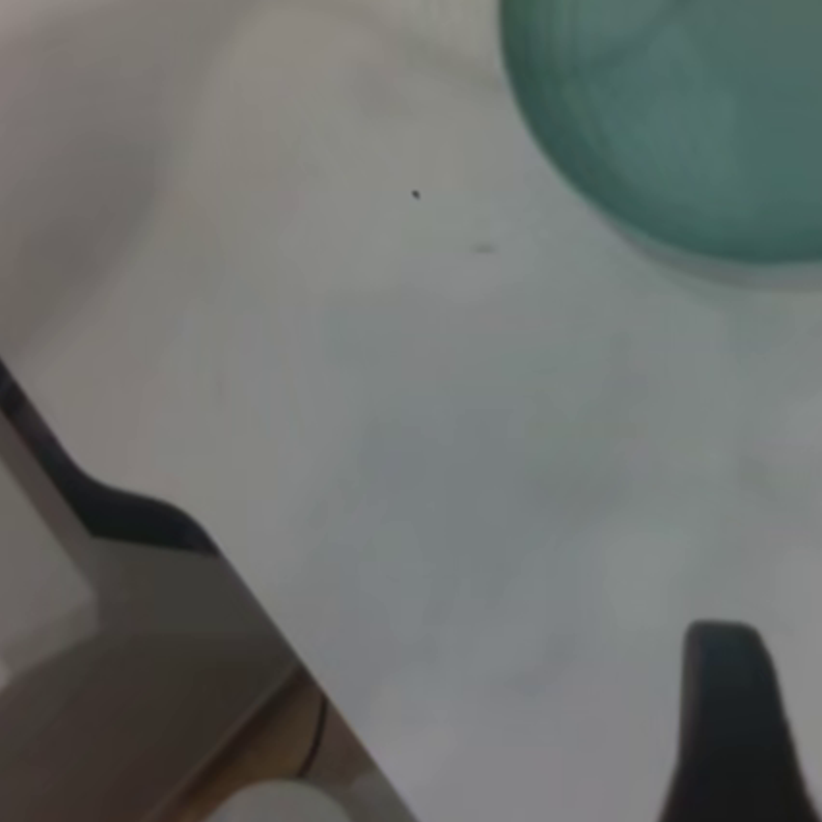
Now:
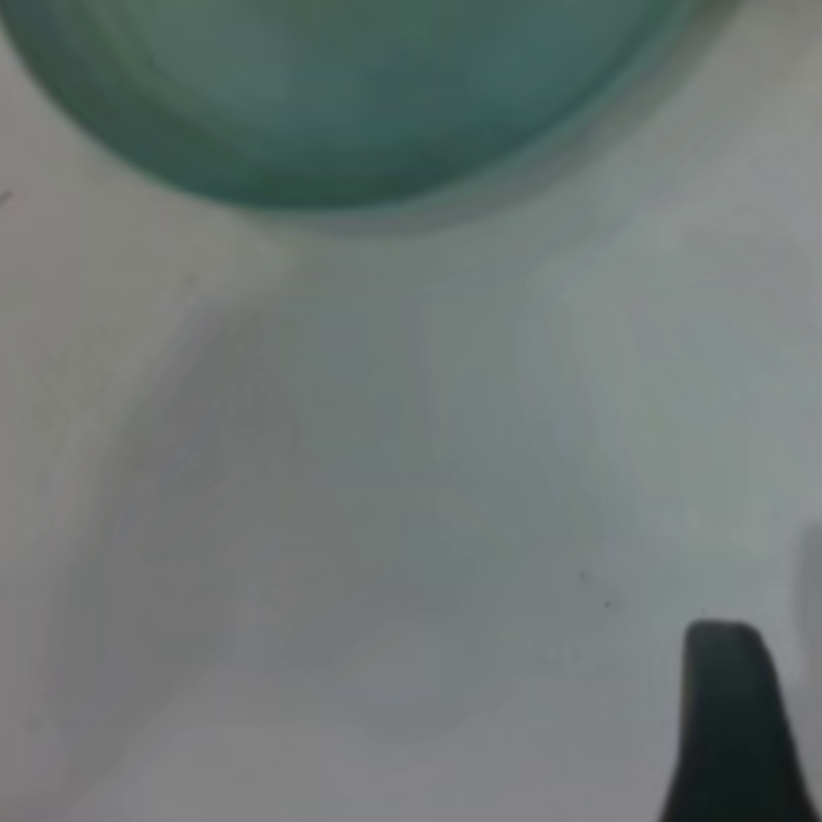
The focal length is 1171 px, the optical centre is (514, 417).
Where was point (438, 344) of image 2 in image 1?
out of view
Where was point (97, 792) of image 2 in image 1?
[487, 733]
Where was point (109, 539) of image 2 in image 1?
[532, 539]
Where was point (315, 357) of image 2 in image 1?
[730, 435]
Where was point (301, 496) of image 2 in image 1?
[699, 538]
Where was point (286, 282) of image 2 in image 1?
[716, 374]
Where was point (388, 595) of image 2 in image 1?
[760, 627]
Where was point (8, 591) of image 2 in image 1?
[441, 563]
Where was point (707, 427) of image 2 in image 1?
out of view
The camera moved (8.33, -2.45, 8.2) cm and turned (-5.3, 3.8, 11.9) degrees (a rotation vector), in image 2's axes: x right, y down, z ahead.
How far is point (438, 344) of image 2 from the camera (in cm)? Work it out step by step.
Same point in image 1: out of view, so can't triangulate
Depth by eye ≈ 26.1 cm
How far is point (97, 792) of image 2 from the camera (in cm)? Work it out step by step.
Same point in image 1: (487, 733)
Lens distortion: small
Corrected for the turn = (487, 733) rotated by (5.3, -3.8, -11.9) degrees = (464, 627)
Parallax in x = 464 − 97 = 367 px
Pixels from centre = 464 − 514 = -50 px
Depth = (focal length × move right − pixels from centre × move ahead) ÷ parallax = (1171 × 8.33 − (-50) × 8.2) ÷ 367 = (9754.43 − (-410)) ÷ 367 = 10164.43 ÷ 367 = 27.7 cm
